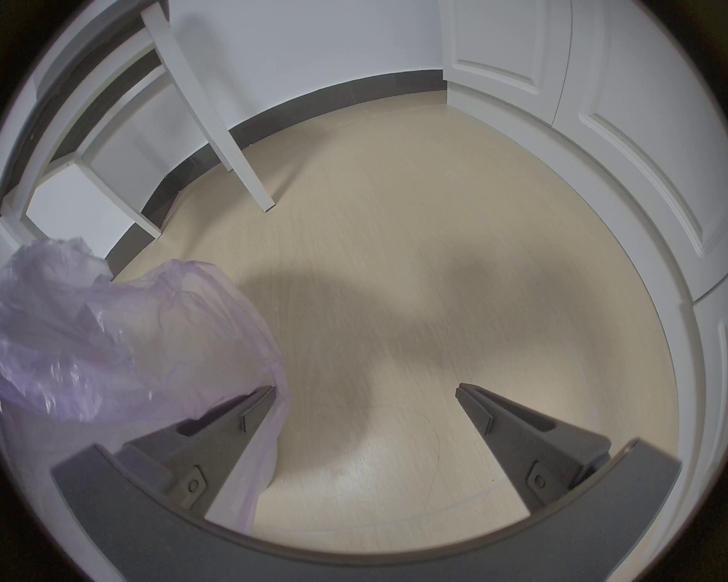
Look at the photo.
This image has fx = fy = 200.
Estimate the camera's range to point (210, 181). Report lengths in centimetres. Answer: 50.7
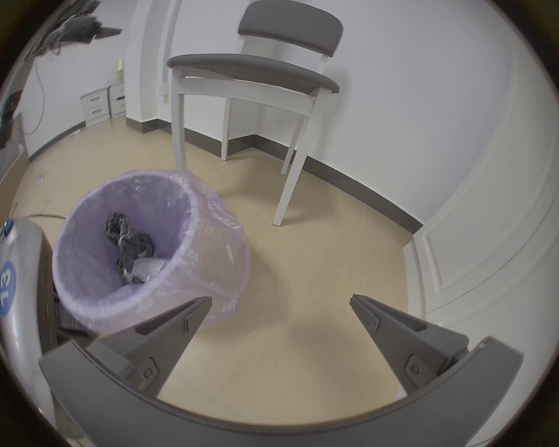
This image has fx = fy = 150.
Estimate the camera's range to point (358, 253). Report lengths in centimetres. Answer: 53.1
